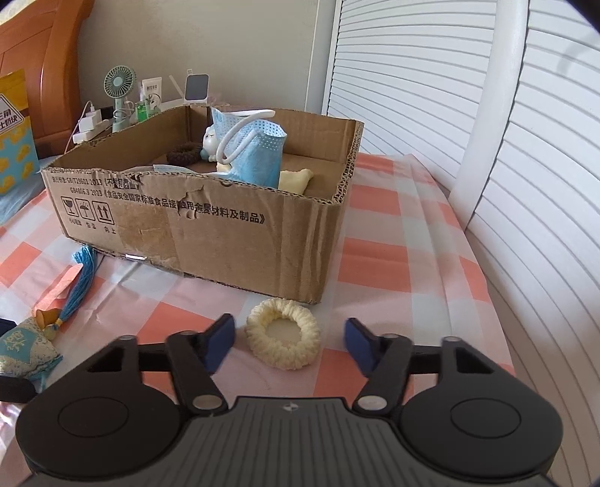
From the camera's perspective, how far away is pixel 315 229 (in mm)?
137

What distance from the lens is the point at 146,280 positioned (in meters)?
0.19

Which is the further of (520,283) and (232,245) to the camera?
(520,283)

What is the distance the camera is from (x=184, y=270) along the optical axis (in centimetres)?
18.4

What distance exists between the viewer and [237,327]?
0.541 feet

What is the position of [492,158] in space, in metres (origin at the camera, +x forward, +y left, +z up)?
(0.245, -0.230, 0.113)

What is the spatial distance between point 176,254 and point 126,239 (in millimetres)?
47

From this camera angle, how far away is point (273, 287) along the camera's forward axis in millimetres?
171

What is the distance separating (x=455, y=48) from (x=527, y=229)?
0.992ft

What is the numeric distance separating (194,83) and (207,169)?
0.51 metres

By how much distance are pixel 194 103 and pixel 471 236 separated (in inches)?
27.97

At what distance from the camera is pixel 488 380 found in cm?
5.5

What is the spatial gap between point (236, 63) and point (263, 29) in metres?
0.16

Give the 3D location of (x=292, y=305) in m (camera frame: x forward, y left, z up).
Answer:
(0.164, 0.000, -0.029)

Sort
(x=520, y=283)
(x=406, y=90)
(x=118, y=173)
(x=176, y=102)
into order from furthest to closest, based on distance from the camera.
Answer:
(x=176, y=102)
(x=406, y=90)
(x=520, y=283)
(x=118, y=173)

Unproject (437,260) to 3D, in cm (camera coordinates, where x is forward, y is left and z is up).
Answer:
(22.1, -12.7, -0.3)

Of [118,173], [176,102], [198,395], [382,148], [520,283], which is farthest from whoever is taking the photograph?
[176,102]

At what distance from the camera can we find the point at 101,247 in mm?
198

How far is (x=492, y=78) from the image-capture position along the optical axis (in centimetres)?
20.7

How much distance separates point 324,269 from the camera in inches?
6.09

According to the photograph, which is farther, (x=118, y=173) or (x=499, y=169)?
(x=499, y=169)

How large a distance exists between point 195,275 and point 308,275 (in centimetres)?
8.3

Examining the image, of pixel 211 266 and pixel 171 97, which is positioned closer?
pixel 211 266
